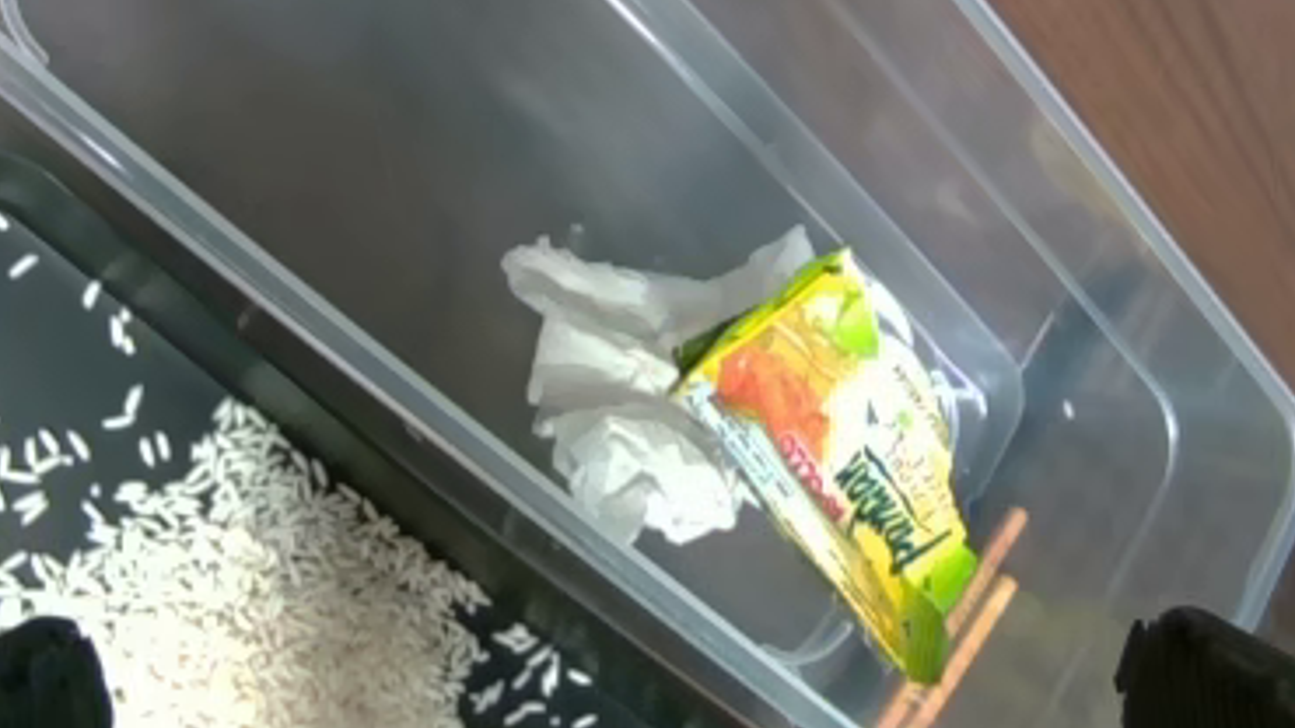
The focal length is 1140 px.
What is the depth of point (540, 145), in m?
0.29
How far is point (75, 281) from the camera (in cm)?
24.5
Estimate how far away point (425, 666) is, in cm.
28.0
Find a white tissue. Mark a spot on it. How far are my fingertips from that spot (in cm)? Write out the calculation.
Where the fingertips would meet: pixel (596, 674), depth ≈ 9.5 cm
White tissue: pixel (635, 456), depth ≈ 26.2 cm
Ahead = object depth - fingertip depth = 26.2 - 9.5 = 16.7 cm
Right of the fingertips ≈ 0.7 cm
Down from the fingertips ≈ 0.9 cm
Distance = sqrt(ahead^2 + right^2 + down^2) = sqrt(16.7^2 + 0.7^2 + 0.9^2) = 16.7 cm
